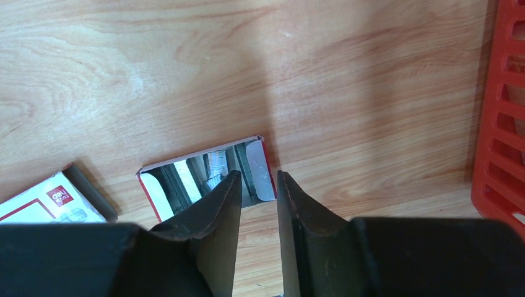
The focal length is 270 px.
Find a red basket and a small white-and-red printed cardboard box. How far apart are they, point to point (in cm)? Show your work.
Red basket: pixel (498, 182), depth: about 14.0 cm
Small white-and-red printed cardboard box: pixel (179, 179), depth: about 15.0 cm
Gap across the image: about 17.3 cm
Depth gap = 15.0 - 14.0 = 1.0 cm
Distance = sqrt(gap across the image^2 + depth gap^2) = sqrt(17.3^2 + 1.0^2) = 17.3 cm
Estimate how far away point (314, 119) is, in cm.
15.0
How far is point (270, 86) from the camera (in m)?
0.141
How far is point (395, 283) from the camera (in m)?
0.029
